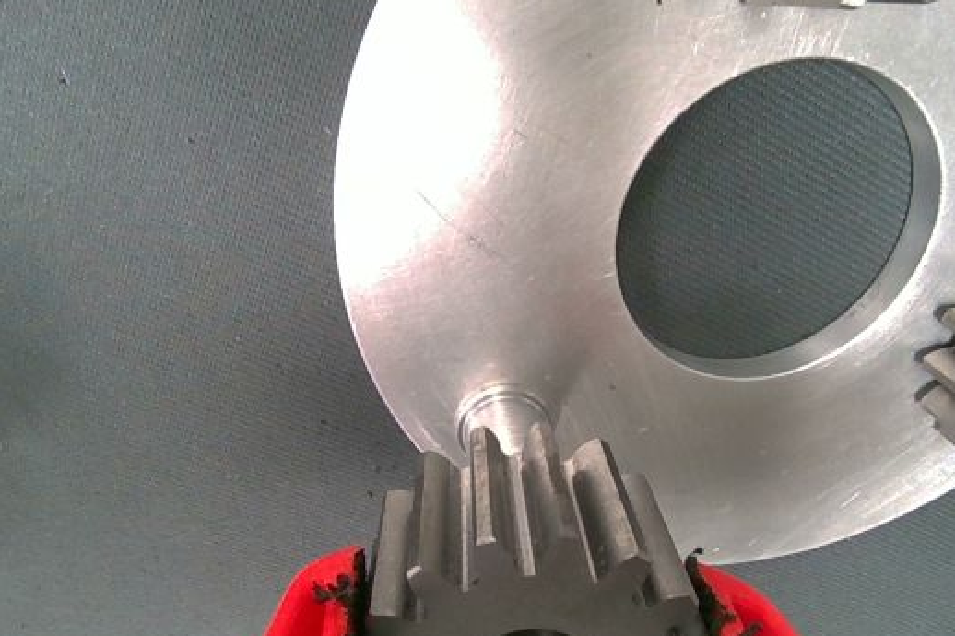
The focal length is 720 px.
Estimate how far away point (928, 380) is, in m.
0.129
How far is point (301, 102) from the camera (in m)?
0.108
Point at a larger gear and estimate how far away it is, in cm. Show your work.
Location: (535, 620)
Endpoints: (371, 605), (695, 605)
Apparent size = 695 - 371 = 324 px
Real size ≈ 3.6 cm
Depth = focal length × real size / apparent size = 720 × 3.6 / 324 = 8.0 cm
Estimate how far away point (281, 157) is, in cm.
11.2
